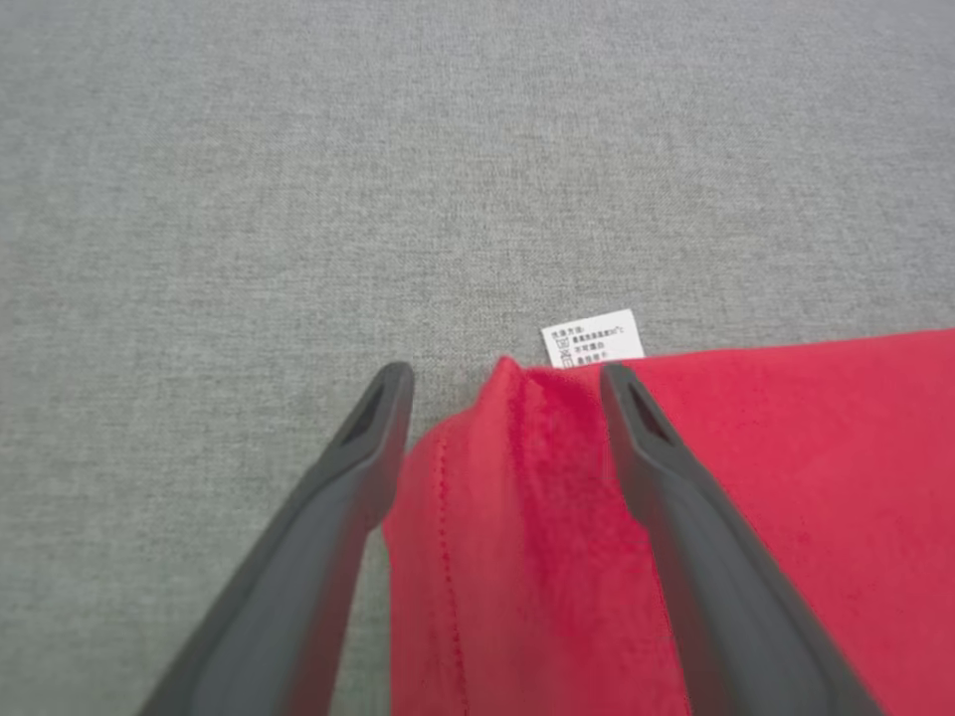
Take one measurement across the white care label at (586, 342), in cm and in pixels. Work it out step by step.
Real span ≈ 2.7 cm
Edges: (547, 352), (638, 331)
Span in pixels = √((638 - 547)² + (352 - 331)²) = 93 px
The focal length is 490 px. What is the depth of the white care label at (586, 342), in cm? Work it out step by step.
Depth = focal length · real span / span in pixels = 490 · 2.7 / 93 = 14.2 cm
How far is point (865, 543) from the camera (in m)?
0.119
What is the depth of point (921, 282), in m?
0.151
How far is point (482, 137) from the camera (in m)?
0.161
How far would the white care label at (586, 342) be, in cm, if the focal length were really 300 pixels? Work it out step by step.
Depth = focal length · real span / span in pixels = 300 · 2.7 / 93 = 8.7 cm
